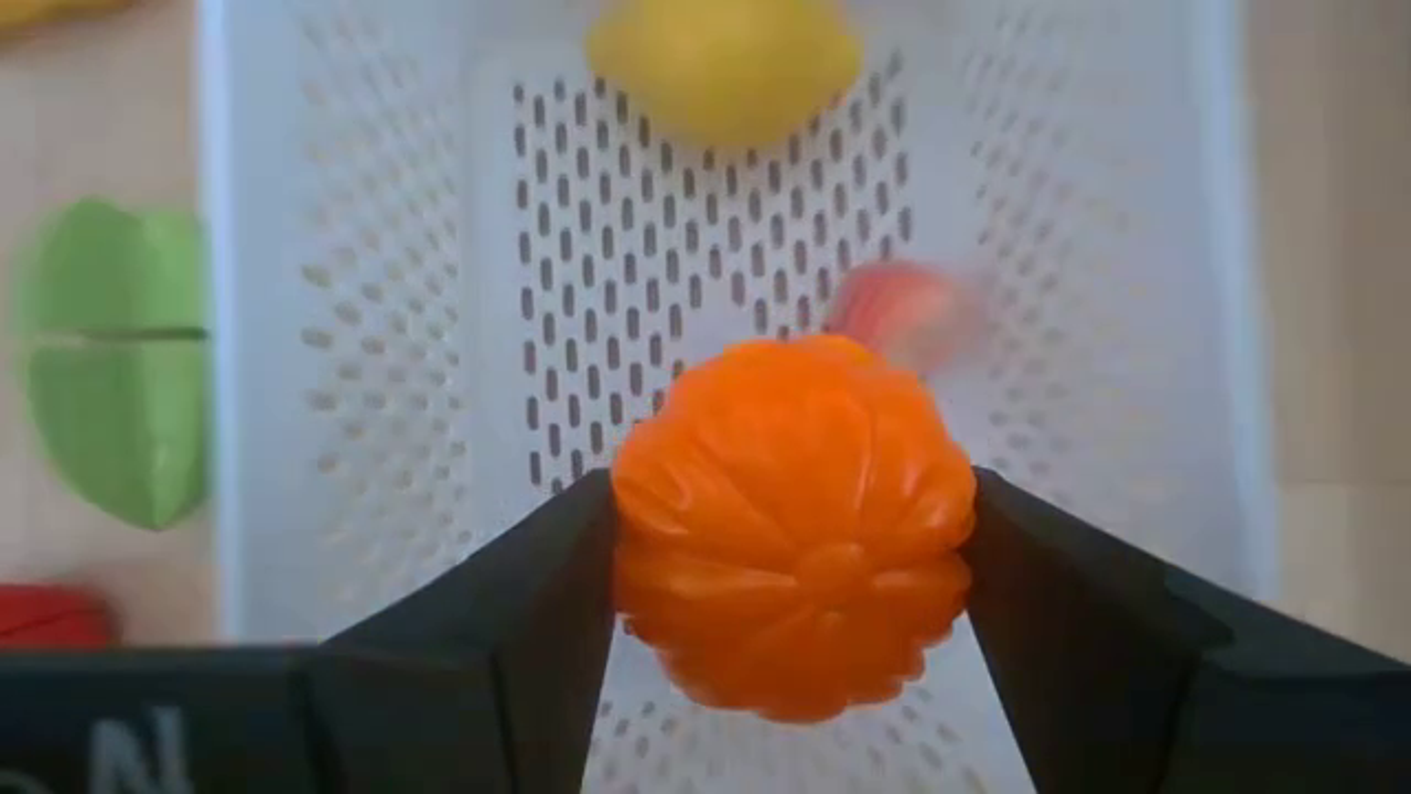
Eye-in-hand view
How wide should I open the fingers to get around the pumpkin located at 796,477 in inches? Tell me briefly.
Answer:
That'd be about 1.8 inches.
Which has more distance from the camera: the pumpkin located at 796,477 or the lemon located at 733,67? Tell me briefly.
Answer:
The lemon sits farther back.
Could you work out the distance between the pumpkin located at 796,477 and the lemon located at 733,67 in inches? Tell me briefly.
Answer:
My estimate is 4.1 inches.
